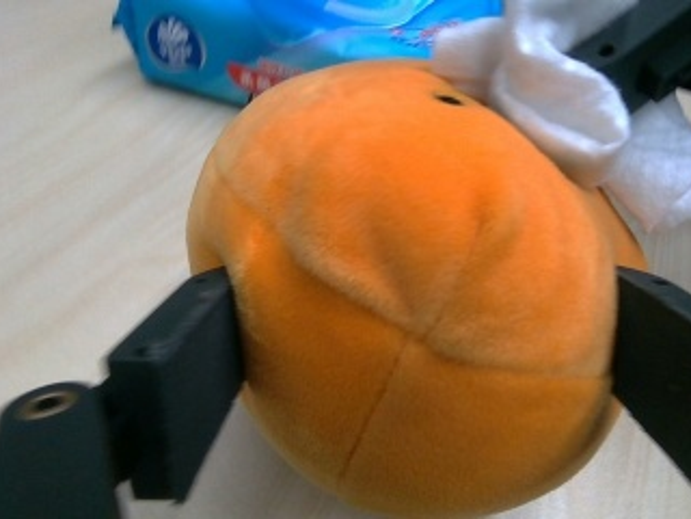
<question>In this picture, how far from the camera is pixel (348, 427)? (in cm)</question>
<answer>~7.6 centimeters.</answer>
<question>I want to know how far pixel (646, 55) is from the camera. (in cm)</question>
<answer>~8.5 centimeters.</answer>
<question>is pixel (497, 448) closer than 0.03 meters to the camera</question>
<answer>No.</answer>
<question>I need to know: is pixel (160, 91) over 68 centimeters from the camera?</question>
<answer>No.</answer>
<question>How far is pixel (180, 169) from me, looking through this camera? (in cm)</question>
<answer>~23.5 centimeters.</answer>
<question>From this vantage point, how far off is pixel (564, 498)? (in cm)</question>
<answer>~14.1 centimeters.</answer>
